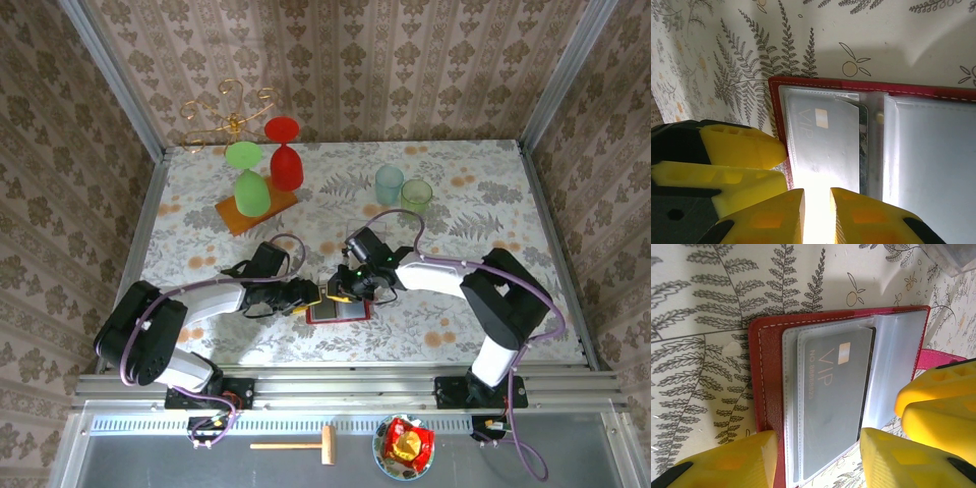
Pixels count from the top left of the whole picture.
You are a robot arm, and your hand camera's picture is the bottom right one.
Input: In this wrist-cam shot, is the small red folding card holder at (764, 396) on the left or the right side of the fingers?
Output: It's left for the small red folding card holder at (764, 396).
